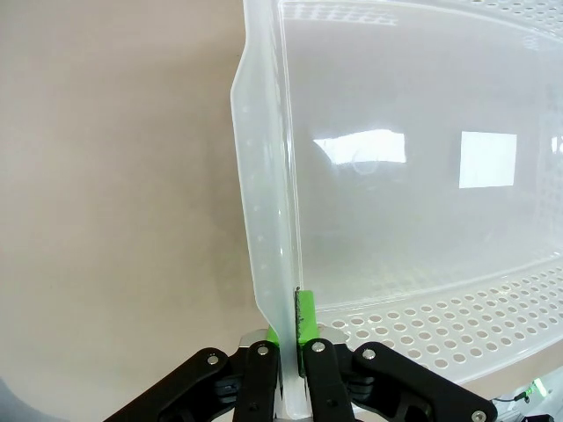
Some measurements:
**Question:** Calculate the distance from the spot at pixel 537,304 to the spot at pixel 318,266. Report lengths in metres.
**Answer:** 0.185 metres

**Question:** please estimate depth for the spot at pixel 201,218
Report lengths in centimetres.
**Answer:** 18.8 centimetres

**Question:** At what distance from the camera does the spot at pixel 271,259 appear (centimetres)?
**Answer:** 10.8 centimetres

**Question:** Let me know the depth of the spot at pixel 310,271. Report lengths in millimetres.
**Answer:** 207 millimetres

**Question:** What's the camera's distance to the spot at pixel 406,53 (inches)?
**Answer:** 6.5 inches

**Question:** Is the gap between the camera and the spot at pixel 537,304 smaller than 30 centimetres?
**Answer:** yes

